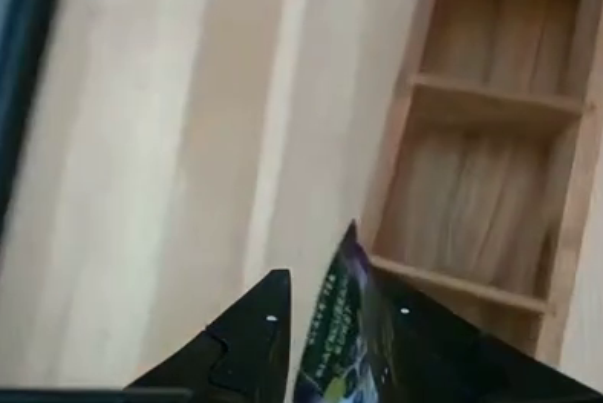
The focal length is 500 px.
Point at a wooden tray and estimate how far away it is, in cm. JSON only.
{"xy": [481, 196], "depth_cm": 22.8}
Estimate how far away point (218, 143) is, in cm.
27.0
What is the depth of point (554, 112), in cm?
19.3
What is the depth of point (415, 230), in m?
0.231
